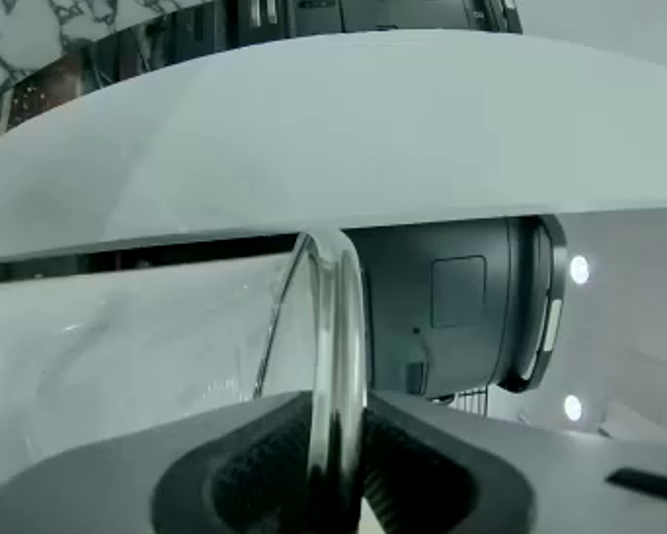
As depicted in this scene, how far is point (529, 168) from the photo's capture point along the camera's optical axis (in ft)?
0.90

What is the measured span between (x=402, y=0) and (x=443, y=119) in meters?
0.53

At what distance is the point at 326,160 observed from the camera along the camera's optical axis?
0.28 m

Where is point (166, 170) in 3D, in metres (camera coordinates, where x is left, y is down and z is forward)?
(0.188, -0.106, 0.293)

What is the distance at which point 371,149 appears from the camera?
11.05 inches

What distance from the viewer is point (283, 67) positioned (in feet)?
0.91

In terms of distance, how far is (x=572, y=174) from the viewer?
269 millimetres

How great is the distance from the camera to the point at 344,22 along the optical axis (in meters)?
0.54

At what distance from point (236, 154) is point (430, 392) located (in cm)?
68.2

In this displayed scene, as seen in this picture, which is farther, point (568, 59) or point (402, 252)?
point (402, 252)

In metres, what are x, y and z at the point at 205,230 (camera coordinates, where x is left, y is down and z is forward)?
(0.136, -0.037, 0.297)

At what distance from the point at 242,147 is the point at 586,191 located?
38.9cm

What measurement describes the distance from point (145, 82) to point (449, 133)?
1.203ft

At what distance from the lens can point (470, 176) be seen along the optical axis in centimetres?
27.7

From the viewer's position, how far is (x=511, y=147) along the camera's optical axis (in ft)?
0.89

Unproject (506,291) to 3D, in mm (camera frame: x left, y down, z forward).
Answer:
(-381, 59, 599)

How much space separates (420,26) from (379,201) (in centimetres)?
56.5

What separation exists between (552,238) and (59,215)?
84.1cm

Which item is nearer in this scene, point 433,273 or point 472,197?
point 472,197

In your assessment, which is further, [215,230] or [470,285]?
[470,285]

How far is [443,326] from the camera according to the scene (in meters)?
0.62
